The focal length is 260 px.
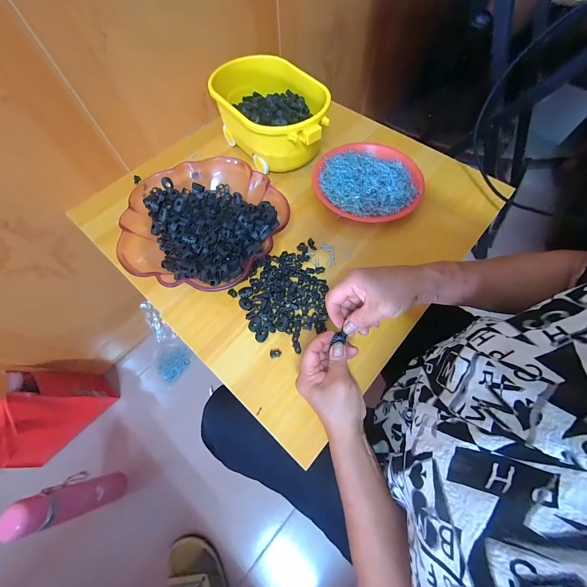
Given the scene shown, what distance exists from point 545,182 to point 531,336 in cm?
152.9

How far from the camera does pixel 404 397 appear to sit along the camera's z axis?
323 millimetres

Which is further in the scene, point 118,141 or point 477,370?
point 118,141

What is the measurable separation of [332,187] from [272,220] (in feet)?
0.470

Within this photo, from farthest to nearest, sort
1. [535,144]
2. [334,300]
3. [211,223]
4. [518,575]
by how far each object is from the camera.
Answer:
[535,144] → [211,223] → [334,300] → [518,575]

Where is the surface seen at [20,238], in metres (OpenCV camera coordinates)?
(-0.471, -0.094, 0.452)

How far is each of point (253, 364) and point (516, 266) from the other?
341 millimetres

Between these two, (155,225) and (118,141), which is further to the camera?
(118,141)

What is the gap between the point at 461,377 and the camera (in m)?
0.228

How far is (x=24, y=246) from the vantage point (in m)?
0.460

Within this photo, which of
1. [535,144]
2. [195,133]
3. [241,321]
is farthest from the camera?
[535,144]

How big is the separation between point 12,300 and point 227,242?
17.81 inches

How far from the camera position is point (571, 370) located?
0.564 feet

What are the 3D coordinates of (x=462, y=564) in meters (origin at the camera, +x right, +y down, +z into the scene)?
(0.104, 0.167, 0.162)

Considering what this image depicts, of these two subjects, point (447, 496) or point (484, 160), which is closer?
point (447, 496)

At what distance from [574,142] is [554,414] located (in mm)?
1573

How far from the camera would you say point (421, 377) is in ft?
0.922

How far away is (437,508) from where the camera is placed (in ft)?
0.606

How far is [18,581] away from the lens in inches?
31.30

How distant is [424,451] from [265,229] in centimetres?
33.8

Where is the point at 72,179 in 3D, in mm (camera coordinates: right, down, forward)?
(-390, -202, 463)

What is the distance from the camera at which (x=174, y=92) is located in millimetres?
523

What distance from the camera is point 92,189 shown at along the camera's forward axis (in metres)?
0.492
